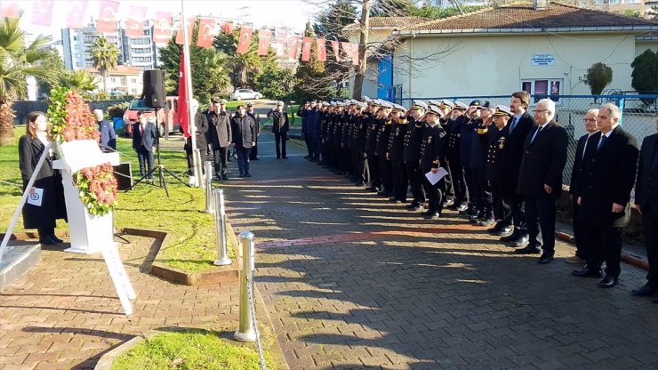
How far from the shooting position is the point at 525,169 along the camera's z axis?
7.24m

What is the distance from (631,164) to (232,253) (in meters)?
4.98

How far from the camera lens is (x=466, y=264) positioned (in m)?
7.21

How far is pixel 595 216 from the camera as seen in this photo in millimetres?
6336

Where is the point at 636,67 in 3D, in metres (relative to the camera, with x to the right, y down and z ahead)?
(11.90, -4.56, 21.31)

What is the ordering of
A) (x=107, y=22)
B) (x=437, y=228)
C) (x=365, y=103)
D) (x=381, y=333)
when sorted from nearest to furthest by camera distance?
1. (x=381, y=333)
2. (x=437, y=228)
3. (x=107, y=22)
4. (x=365, y=103)

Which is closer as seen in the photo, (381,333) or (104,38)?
(381,333)

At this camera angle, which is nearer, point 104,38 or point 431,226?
point 431,226

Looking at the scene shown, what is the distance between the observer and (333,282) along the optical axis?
6641 mm

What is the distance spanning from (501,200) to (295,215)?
3.84 meters

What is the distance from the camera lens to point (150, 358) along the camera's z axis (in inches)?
175

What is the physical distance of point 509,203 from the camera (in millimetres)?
8227

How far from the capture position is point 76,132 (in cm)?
666

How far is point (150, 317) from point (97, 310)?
0.64m

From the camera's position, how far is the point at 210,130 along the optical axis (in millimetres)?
14383

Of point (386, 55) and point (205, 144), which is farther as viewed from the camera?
point (386, 55)

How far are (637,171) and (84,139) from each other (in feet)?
21.6

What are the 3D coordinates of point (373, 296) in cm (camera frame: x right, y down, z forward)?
(49, 124, 613)

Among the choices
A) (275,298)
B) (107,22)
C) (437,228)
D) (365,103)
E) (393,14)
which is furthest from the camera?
(393,14)

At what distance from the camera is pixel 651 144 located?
5.90 metres

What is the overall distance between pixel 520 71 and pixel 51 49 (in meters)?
18.2

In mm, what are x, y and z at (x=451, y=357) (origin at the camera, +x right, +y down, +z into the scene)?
(1034, 1463, 4656)

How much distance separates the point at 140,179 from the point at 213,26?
4.76m
